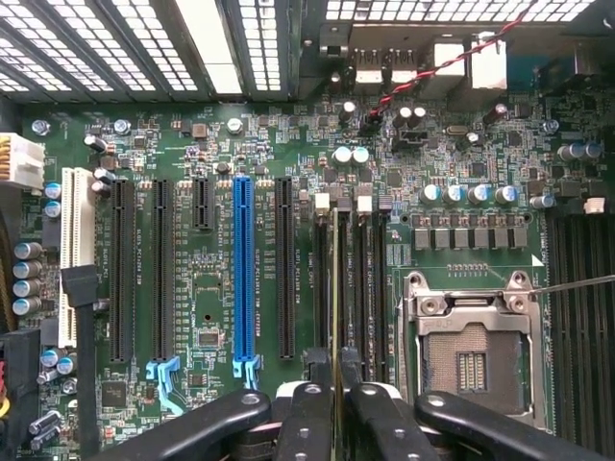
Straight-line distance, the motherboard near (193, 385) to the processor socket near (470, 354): 143 millimetres.
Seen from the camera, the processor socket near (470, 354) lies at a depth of 194 millimetres.
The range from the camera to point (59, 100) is 194 millimetres.
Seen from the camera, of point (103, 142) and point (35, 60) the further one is point (103, 142).
